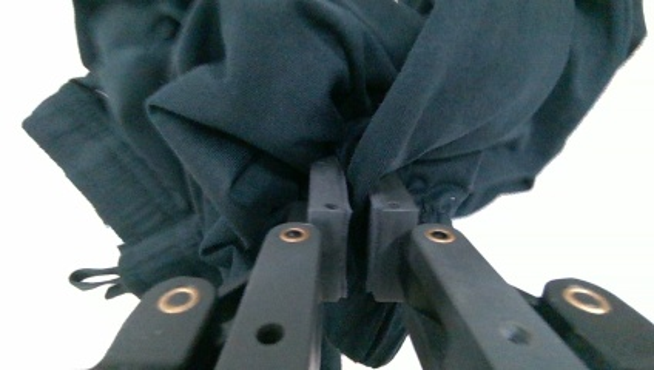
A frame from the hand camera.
camera to the dark garment at (x=255, y=85) distance pls
A. 6.3 centimeters
B. 9.5 centimeters
B.
how far away is point (x=138, y=330) from the camera in this shot
A. 5.3 centimeters
B. 50.0 centimeters
C. 11.2 centimeters
D. 23.6 centimeters
A.
How much extra depth does point (x=54, y=179) have over point (x=244, y=88)?
A. 15.8 centimeters
B. 4.8 centimeters
C. 2.7 centimeters
D. 8.7 centimeters
D.
